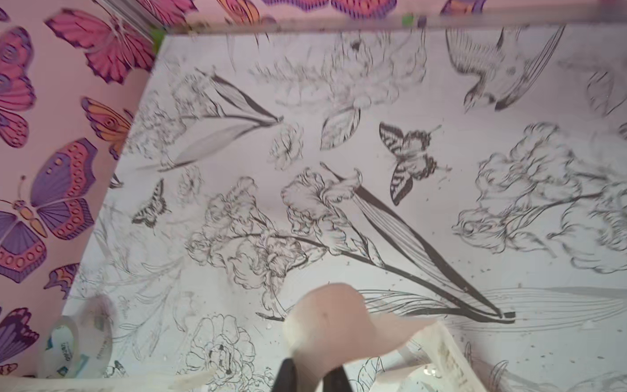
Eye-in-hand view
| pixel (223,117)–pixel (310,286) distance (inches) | 11 |
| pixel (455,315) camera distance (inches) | 11 |
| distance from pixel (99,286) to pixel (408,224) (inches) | 20 |
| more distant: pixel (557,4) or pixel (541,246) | pixel (557,4) |
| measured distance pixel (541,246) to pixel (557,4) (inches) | 10 |
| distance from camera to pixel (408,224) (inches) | 13 |
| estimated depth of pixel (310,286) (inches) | 14 |
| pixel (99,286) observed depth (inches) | 20 |
